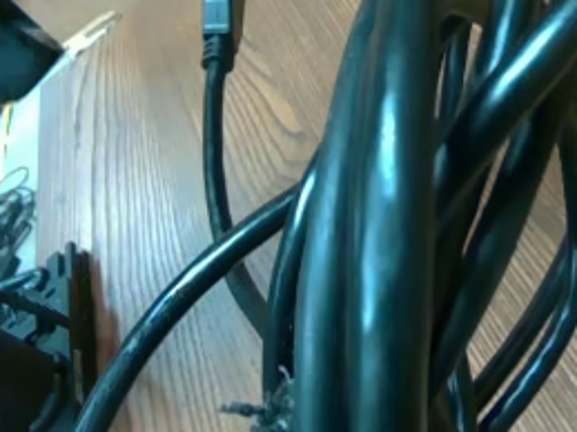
1. please estimate depth for point (466,270)
A. 9.9 centimetres B. 16.2 centimetres C. 26.7 centimetres D. 43.8 centimetres
A.
2. Point (188,130) — depth?
A. 38.6 centimetres B. 63.9 centimetres
B.
3. depth check: point (67,194) vs point (152,32), which is farther
A. point (67,194) B. point (152,32)
B.
4. Tell me: point (326,110) or point (373,286), which is nearer the camera?
A. point (326,110) B. point (373,286)
B.
5. Let me know the depth of point (43,212).
A. 139.5 centimetres B. 71.4 centimetres C. 272.4 centimetres
B.
6. I'm wondering how far point (326,110) is from point (152,32).
A. 36.8 centimetres B. 67.1 centimetres C. 20.2 centimetres
A.
7. Quick check: how far is point (373,286) from point (188,130)?
A. 41.4 centimetres B. 29.2 centimetres C. 58.7 centimetres D. 20.6 centimetres
C.
